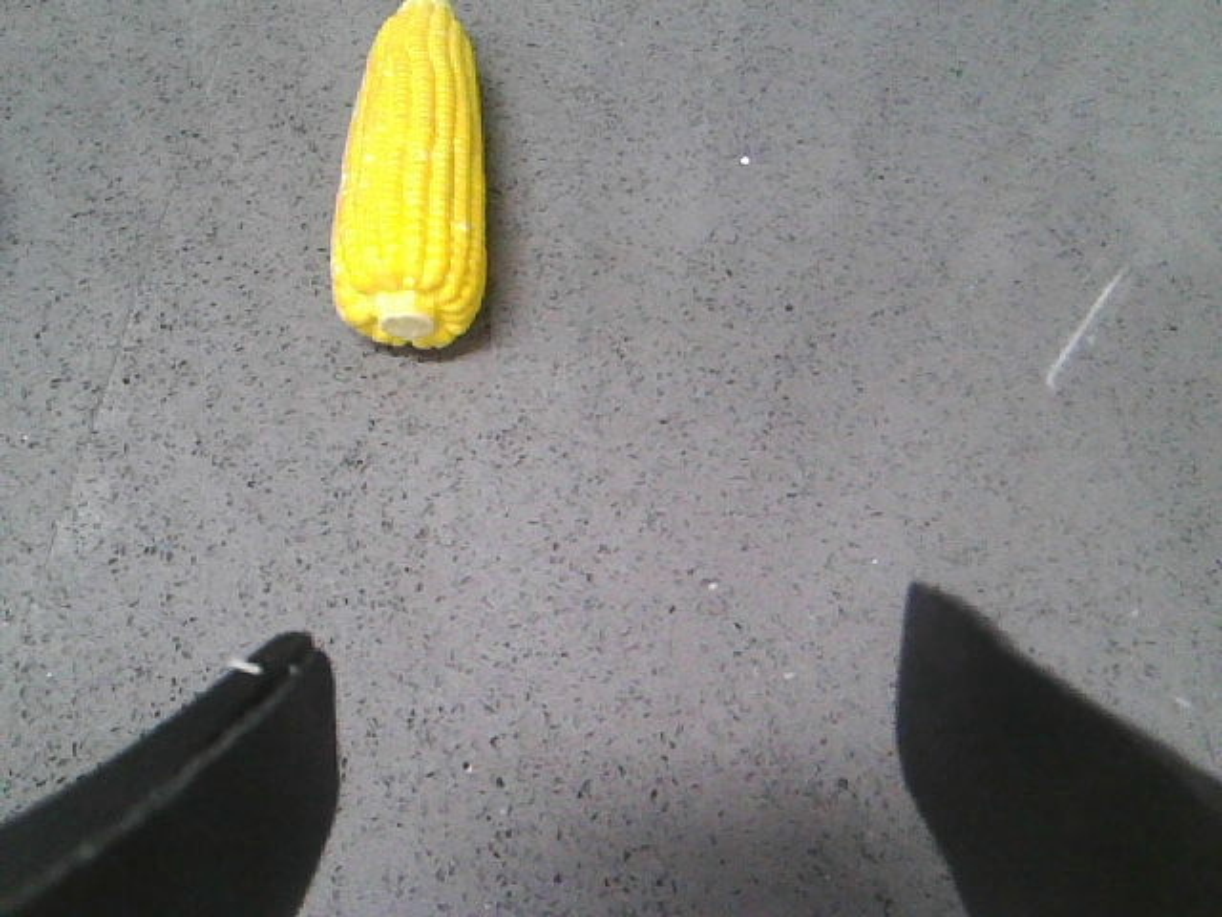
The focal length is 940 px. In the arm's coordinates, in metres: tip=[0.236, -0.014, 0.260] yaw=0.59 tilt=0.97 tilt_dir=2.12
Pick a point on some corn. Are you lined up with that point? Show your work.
Corn: at (409, 174)
Where the gripper would land, going straight down: (601, 905)
Offset right in the image ~ -0.063 m
Offset up in the image ~ 0.215 m
Image right, in the arm's axes = (cos(yaw), sin(yaw)) = (cos(0.59), sin(0.59)) = (0.831, 0.556)
Image up, in the arm's axes = (-sin(yaw), cos(yaw)) = (-0.556, 0.831)
Move = offset right * image right + offset up * image up = -0.063 * (0.831, 0.556) + 0.215 * (-0.556, 0.831) = (-0.172, 0.144) m
Goal = tip + move = (0.236, -0.014) + (-0.172, 0.144) = (0.064, 0.130) m
Distance to move = sqrt((-0.172)**2 + 0.144**2) = 0.224 m
Lined up (within 0.02 m)? 0.224 >= 0.02, so no
